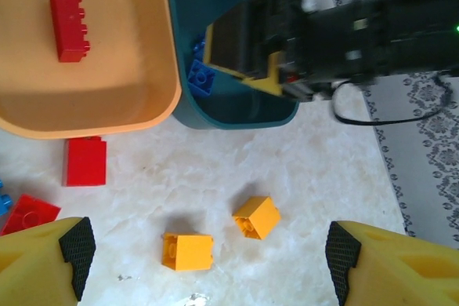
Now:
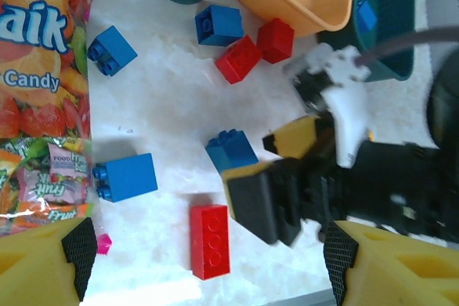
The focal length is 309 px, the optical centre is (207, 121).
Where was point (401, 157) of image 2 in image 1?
moved
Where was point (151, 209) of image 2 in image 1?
out of view
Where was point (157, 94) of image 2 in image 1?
out of view
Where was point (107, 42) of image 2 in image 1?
out of view
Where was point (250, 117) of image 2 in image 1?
hidden
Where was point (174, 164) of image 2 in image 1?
out of view
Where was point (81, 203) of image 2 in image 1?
out of view
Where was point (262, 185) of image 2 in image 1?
out of view
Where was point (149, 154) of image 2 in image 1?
out of view
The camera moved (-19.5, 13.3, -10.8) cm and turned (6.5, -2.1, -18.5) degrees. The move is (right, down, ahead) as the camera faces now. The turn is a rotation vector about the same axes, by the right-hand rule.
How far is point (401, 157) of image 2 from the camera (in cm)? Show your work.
In image 1: it moved, so can't triangulate
Depth by eye ≈ 19.1 cm
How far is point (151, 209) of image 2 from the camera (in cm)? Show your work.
In image 1: out of view, so can't triangulate
Depth by eye ≈ 28.4 cm
